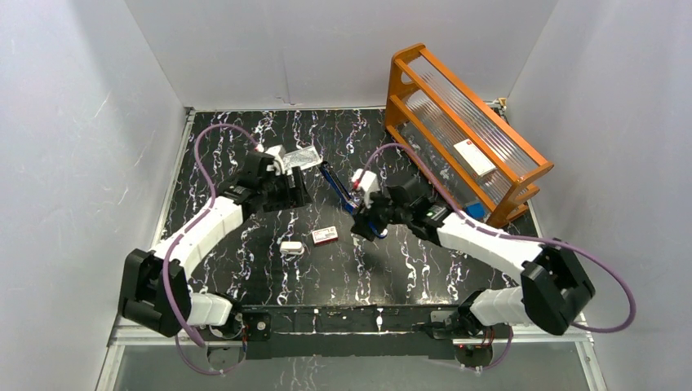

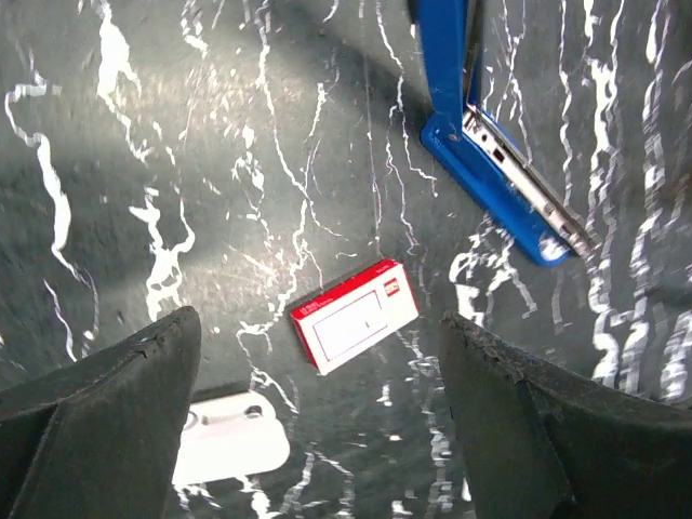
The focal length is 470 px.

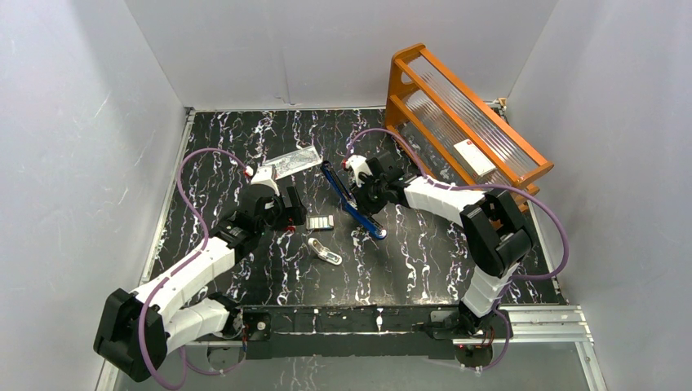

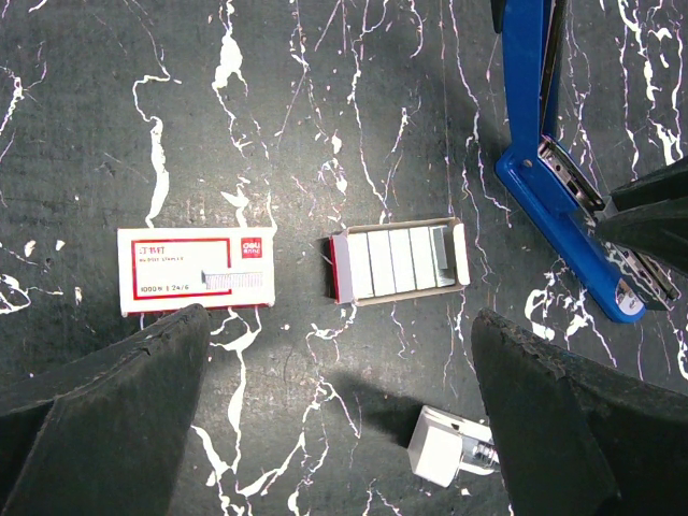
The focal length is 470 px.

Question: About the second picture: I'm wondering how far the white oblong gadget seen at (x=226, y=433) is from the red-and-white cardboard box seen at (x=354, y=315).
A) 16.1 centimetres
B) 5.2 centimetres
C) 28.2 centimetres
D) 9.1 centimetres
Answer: D)

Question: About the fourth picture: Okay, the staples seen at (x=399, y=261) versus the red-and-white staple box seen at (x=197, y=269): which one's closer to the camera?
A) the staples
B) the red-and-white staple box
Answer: B)

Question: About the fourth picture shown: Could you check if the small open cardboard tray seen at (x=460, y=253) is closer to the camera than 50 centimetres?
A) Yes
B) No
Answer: A)

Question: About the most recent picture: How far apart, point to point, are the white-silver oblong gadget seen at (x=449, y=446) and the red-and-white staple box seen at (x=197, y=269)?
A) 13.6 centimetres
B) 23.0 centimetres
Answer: A)

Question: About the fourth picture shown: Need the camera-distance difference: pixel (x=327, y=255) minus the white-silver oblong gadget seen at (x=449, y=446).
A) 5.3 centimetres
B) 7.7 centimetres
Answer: A)

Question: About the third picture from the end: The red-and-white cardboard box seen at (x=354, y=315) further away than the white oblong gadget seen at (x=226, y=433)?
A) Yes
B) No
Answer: A)

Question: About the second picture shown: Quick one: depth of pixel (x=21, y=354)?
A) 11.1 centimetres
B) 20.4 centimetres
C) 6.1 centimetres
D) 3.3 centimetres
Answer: B)

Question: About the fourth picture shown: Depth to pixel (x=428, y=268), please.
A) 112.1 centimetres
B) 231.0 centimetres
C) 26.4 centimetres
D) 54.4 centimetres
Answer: C)

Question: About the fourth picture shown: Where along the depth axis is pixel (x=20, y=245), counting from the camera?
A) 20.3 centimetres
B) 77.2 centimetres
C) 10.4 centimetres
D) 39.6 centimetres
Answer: A)

